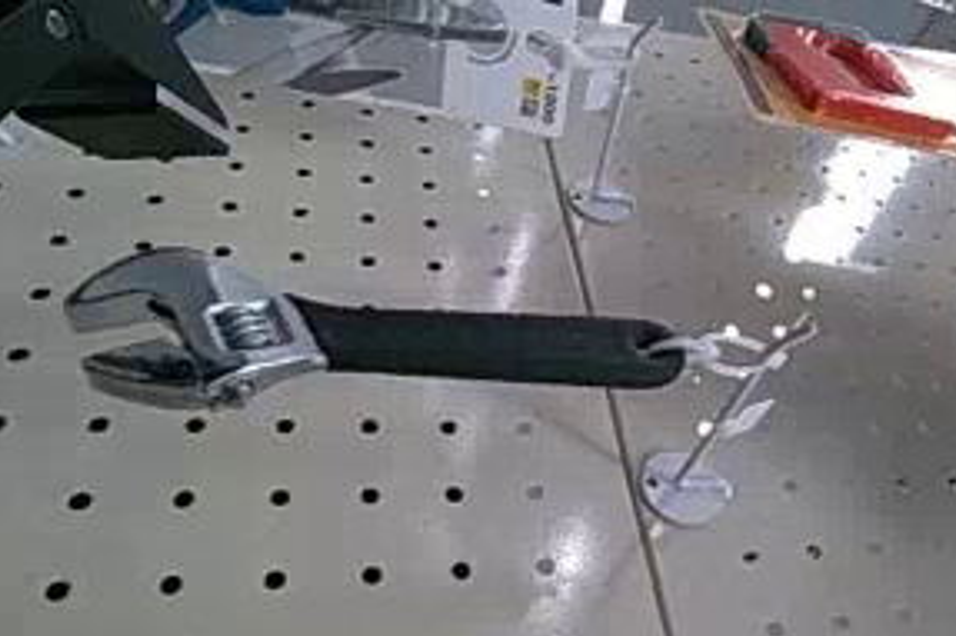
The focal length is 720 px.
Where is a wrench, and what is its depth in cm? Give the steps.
Pixel: (261, 337)
Edges: (71, 327), (664, 327)
Span in the image = 664 - 71 = 593 px
Actual span: about 14.5 cm
Distance = focal length * actual span / span in the image = 720 * 14.5 / 593 = 17.6 cm
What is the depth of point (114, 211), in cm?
29.3
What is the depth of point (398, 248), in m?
0.32
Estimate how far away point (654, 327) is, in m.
0.20
